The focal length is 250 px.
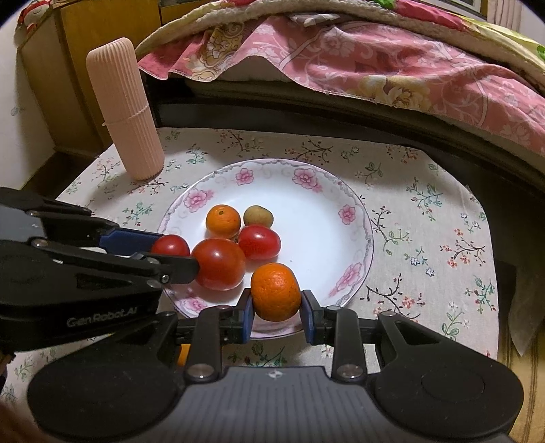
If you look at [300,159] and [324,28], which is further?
[300,159]

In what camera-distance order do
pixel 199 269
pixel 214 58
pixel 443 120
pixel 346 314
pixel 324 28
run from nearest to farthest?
pixel 346 314, pixel 199 269, pixel 324 28, pixel 443 120, pixel 214 58

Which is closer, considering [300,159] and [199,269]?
[199,269]

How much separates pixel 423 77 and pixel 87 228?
0.314 meters

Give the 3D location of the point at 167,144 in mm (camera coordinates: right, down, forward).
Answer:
(-166, -142, 350)

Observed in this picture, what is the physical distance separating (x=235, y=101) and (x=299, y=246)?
0.733 ft

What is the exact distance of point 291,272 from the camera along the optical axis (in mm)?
137

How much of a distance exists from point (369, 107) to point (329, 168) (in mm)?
91

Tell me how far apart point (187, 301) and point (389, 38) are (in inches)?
12.92

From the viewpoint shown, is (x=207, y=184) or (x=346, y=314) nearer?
(x=346, y=314)

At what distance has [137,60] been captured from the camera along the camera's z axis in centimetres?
28.2

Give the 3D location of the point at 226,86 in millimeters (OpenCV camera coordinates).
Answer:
(-69, -210, 308)

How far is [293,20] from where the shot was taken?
215mm

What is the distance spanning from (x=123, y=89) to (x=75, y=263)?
220 mm

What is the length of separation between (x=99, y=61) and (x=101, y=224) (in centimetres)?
18.6

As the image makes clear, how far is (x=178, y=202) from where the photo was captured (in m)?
0.225

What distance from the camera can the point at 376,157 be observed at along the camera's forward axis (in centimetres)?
27.3

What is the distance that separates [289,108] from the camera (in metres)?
0.286

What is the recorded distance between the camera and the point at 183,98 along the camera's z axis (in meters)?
0.329

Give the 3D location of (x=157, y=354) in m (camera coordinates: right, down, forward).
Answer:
(-0.032, 0.032, 0.059)

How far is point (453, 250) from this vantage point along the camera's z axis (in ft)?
0.683

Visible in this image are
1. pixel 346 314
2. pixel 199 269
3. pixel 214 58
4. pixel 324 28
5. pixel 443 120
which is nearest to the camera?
pixel 346 314

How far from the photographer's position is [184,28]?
24.9 centimetres
